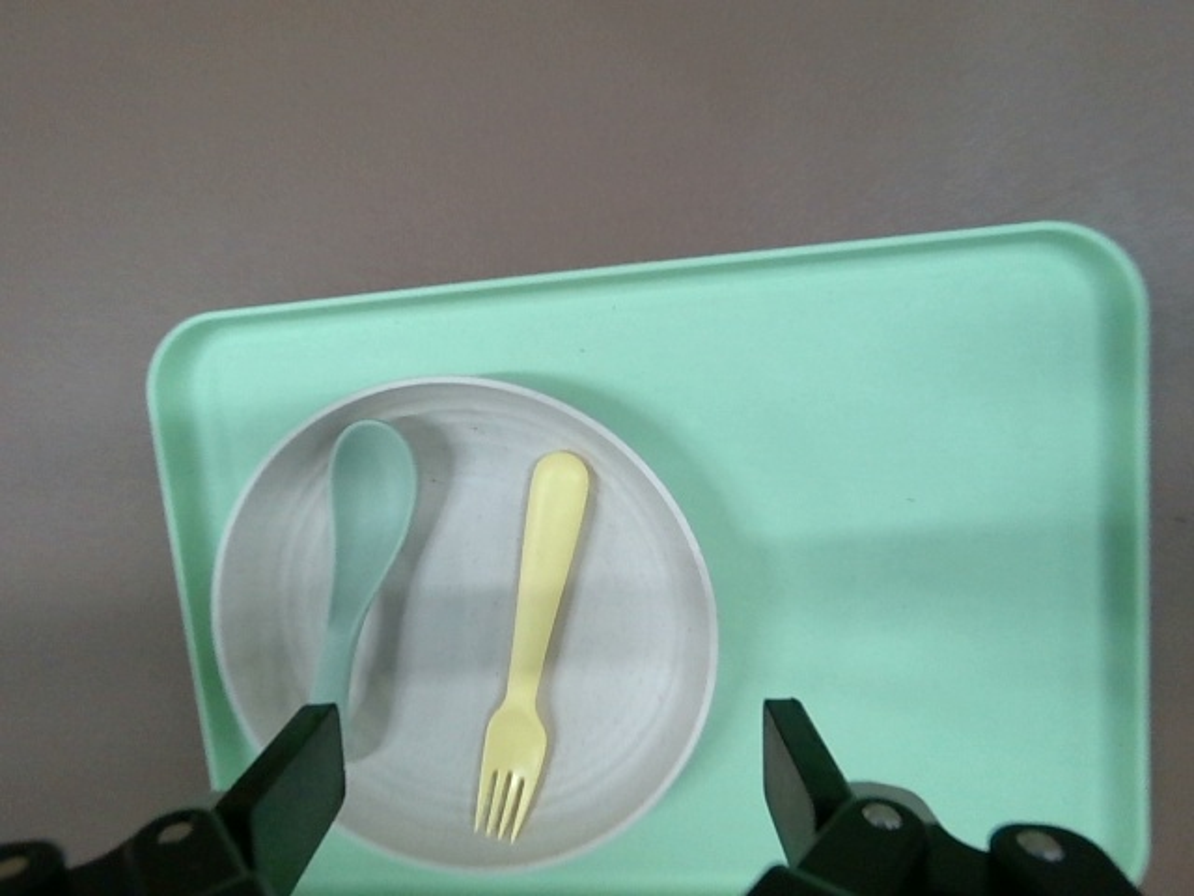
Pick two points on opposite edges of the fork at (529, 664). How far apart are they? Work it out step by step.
Real span ≈ 16.3 cm
Edges: (499, 836), (568, 452)
Span in the image = √((568 - 499)² + (836 - 452)²) = 390 px
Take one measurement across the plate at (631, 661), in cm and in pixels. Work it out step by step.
Real span ≈ 19.7 cm
Edges: (282, 442), (655, 799)
Span in the image = √((655 - 282)² + (799 - 442)²) = 516 px
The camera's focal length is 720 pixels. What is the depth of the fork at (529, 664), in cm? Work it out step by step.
Depth = focal length · real span / span in the image = 720 · 16.3 / 390 = 30.1 cm
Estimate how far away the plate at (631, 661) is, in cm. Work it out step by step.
Depth = focal length · real span / span in the image = 720 · 19.7 / 516 = 27.5 cm
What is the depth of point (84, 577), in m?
0.323
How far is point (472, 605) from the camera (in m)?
0.299
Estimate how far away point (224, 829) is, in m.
0.109
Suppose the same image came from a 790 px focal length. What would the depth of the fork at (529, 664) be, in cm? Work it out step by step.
Depth = focal length · real span / span in the image = 790 · 16.3 / 390 = 33.0 cm
